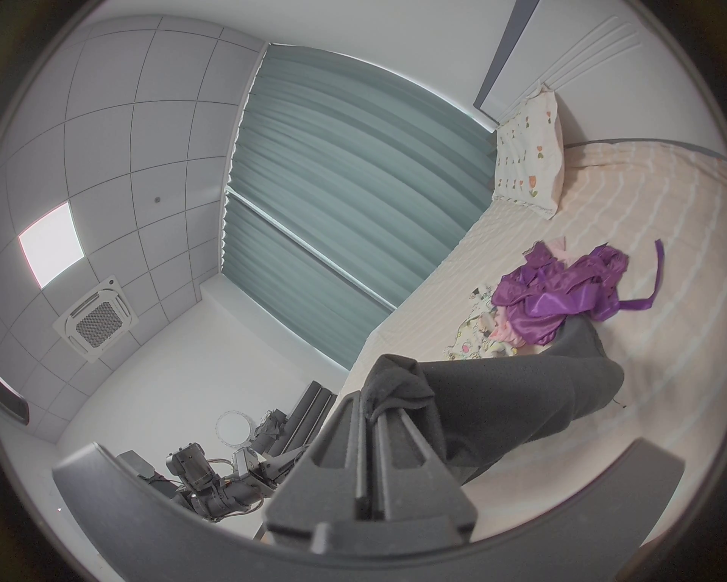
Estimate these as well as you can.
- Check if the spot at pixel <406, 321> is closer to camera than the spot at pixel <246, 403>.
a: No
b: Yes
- b
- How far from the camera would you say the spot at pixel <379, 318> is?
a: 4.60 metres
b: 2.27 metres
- b
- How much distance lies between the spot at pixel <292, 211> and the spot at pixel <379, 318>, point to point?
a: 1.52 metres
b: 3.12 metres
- a
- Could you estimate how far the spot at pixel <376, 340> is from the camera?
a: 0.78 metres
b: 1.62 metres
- b
